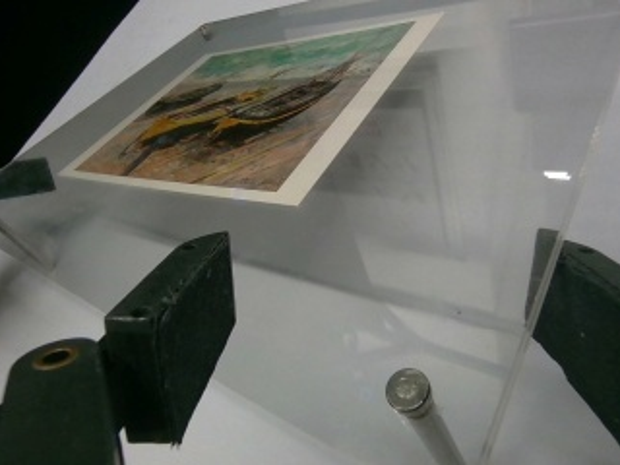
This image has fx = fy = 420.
Query: Depth to the small metal standoff pin at (x=407, y=390), please. (Unit: cm) Answer in JSON.
Result: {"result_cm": 7.0}
Query: Compute the depth of the spot at pixel (x=529, y=68) in camera coordinates. (Unit: cm) Answer in JSON.
Result: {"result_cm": 17.5}
Query: Distance of the spot at pixel (x=479, y=161) from the lens, in cm? Answer in JSON.
Result: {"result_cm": 16.6}
